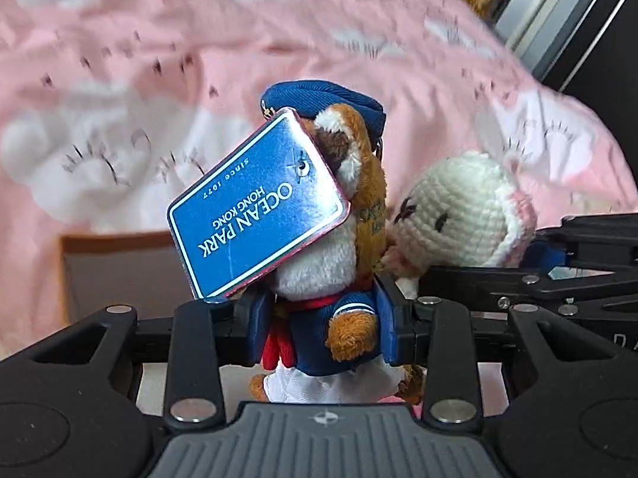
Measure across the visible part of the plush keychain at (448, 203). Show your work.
Real size ≈ 4.4 cm
Edge pixels: (436, 163), (467, 266)
Apparent size = √((467 − 436)² + (266 − 163)²) = 108 px
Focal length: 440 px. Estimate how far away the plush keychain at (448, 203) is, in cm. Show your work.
Distance from the camera = focal length × real size ÷ apparent size = 440 × 4.4 ÷ 108 = 17.9 cm
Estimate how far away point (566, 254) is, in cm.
18.9
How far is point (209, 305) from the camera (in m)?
0.104
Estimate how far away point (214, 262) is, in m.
0.123
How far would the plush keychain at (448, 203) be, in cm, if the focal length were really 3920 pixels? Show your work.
Distance from the camera = focal length × real size ÷ apparent size = 3920 × 4.4 ÷ 108 = 159.7 cm
